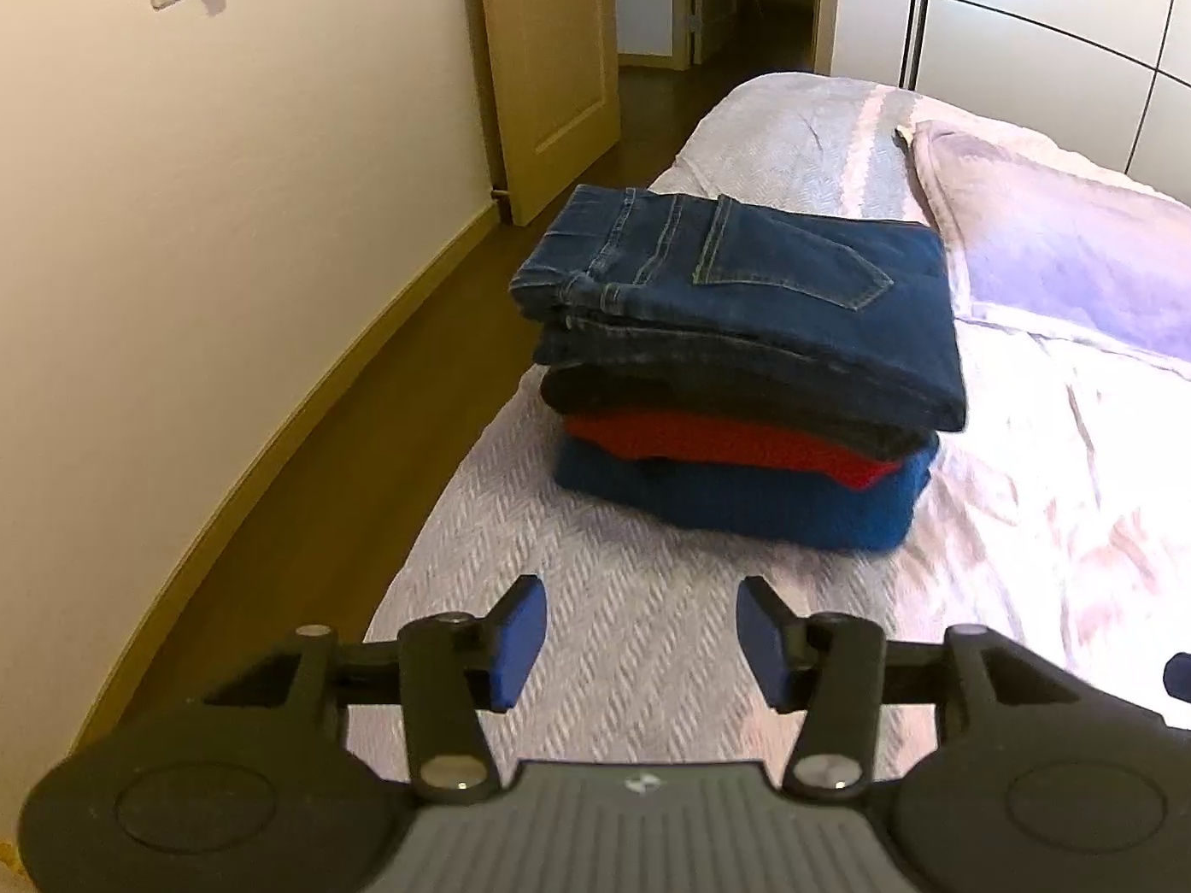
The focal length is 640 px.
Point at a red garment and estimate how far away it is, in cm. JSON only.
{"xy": [723, 437], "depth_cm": 47.1}
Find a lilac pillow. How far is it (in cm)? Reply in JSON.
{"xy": [1099, 292], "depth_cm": 66.2}
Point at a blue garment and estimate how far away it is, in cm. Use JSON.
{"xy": [740, 497], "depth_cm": 49.4}
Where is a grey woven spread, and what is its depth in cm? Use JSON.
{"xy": [603, 600], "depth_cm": 47.2}
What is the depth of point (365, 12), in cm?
109.5
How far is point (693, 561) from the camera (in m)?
0.50
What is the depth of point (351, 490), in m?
1.27
